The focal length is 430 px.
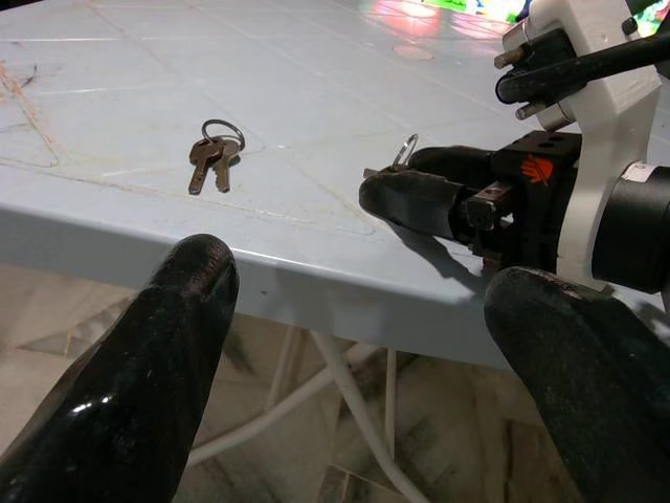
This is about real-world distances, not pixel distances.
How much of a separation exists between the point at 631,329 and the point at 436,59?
1.628 ft

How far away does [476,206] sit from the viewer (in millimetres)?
162

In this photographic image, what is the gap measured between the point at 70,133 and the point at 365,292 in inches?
7.89

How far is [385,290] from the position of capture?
0.633 feet

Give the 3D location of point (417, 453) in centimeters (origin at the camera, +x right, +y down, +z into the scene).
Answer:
(15.8, 40.6, 84.5)

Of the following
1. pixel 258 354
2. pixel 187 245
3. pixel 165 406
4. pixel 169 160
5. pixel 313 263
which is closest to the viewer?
pixel 165 406

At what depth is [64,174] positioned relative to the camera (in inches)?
8.70

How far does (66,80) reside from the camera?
30.5 cm

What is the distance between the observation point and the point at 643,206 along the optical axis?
0.459 feet

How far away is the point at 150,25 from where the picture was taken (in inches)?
16.86

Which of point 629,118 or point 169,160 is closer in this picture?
point 629,118

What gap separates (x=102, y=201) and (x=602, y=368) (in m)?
0.216

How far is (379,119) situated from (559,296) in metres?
0.276

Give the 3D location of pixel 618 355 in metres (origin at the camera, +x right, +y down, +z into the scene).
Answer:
(0.042, 0.016, 0.063)

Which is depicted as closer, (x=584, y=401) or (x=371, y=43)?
(x=584, y=401)

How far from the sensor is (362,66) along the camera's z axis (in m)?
0.433

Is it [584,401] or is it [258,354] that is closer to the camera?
[584,401]

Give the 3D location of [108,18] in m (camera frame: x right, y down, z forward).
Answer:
(-0.231, -0.232, 0.426)

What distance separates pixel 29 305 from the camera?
949mm

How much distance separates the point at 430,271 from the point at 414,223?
0.025 m

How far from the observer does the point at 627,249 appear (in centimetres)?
14.3

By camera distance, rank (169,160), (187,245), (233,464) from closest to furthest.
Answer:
(187,245)
(169,160)
(233,464)

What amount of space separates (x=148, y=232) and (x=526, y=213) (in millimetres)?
164
